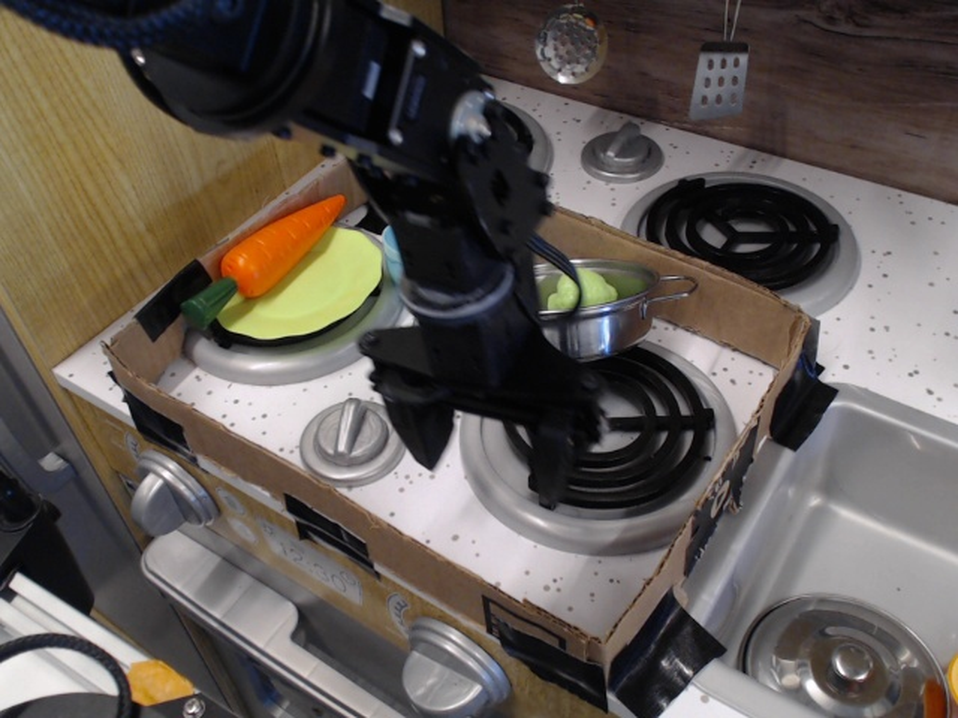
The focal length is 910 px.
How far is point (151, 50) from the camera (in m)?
0.173
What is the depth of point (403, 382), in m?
0.363
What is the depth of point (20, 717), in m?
0.278
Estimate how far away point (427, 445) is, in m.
0.386
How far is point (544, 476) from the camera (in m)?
0.359
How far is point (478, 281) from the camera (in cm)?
30.1
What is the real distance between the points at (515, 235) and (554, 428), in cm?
7.7
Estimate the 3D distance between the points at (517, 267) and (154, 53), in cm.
17.5
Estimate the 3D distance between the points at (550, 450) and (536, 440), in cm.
0.7
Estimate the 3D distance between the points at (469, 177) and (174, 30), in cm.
10.3
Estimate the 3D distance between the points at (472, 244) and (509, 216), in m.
0.015
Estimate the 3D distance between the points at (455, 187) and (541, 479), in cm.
13.0
